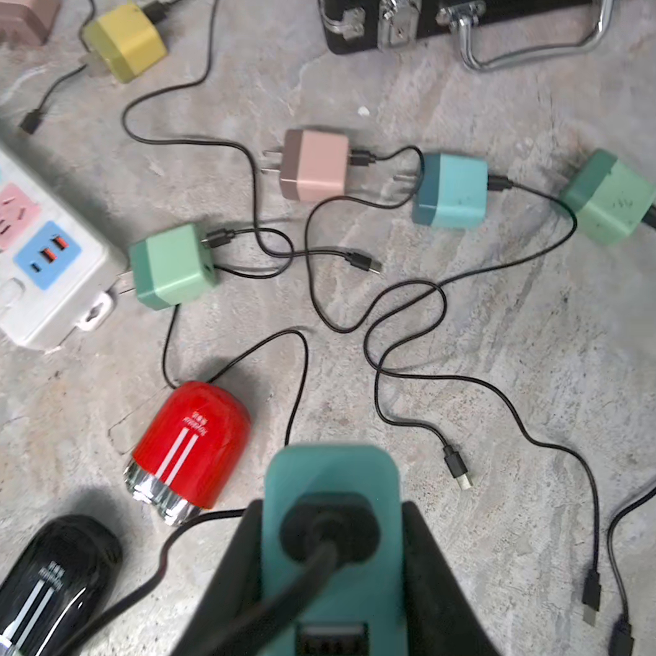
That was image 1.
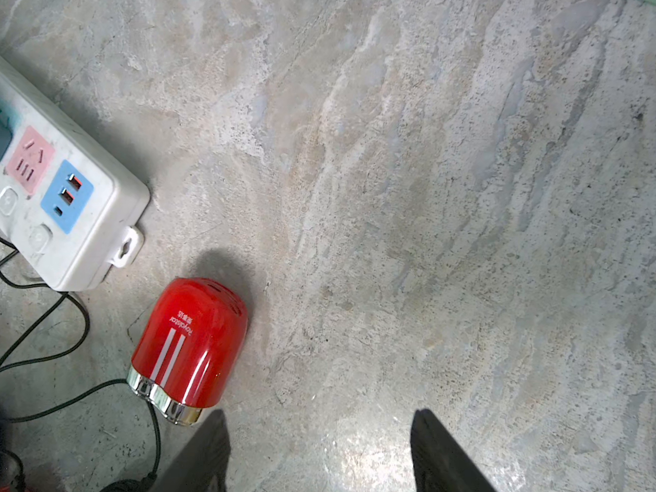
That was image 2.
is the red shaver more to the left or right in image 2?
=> left
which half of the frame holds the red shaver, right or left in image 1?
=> left
